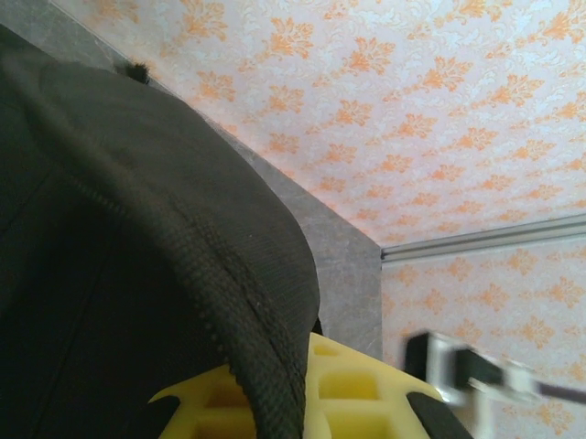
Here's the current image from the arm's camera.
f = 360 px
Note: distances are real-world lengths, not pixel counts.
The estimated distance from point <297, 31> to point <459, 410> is 0.373 meters.
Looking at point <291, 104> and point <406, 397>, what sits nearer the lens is point <406, 397>.
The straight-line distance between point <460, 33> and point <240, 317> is 0.427 meters.
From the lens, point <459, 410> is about 0.194 meters away.
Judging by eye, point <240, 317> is 0.054 meters from the camera.
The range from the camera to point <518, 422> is 0.651 meters.
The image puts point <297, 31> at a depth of 0.388 meters.
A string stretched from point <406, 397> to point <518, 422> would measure 0.788 meters.
